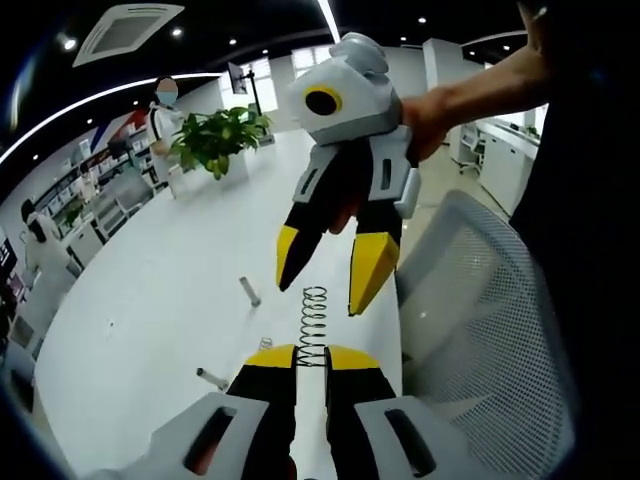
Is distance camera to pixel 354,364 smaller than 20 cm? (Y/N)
Y
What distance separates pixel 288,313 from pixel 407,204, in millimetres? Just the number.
238
